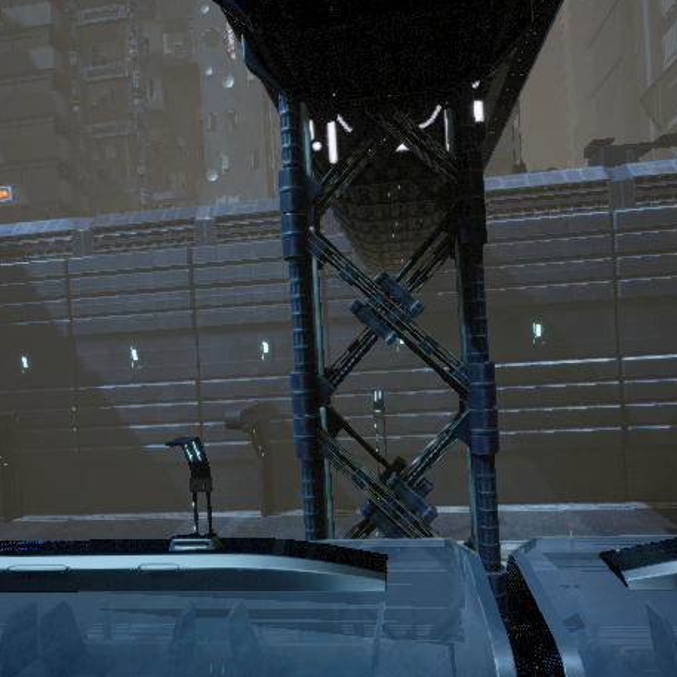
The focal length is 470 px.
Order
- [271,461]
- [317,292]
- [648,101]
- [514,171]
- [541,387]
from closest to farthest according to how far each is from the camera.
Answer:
1. [317,292]
2. [541,387]
3. [271,461]
4. [514,171]
5. [648,101]

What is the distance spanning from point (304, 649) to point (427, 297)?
53.0 feet

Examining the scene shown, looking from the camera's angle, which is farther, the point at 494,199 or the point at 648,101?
the point at 648,101

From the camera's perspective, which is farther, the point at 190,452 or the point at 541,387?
the point at 541,387

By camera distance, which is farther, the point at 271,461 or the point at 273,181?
the point at 273,181

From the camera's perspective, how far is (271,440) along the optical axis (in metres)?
21.0

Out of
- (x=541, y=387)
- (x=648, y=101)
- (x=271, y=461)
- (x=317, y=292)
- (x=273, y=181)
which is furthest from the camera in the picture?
(x=648, y=101)

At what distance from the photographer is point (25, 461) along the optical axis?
2259cm

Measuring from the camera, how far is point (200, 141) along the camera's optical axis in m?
39.7

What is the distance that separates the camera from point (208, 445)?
70.0 ft

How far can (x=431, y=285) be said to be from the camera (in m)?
20.0

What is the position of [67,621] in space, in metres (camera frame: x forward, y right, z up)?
(5.45, -3.09, -3.24)

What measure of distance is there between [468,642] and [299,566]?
7.91ft

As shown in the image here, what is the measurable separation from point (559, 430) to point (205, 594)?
14.6 m

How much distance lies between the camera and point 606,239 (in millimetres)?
19049

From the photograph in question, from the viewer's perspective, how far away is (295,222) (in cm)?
701

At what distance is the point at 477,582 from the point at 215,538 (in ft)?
8.04

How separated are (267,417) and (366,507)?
46.8 ft

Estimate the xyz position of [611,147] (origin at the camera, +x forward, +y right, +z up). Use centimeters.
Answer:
(2166, 1259, 878)

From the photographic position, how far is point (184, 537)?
449 cm

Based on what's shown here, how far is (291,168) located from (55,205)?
33.2 meters

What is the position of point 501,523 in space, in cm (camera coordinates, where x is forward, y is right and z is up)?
(1764, 622, -705)

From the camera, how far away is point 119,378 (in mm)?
22213
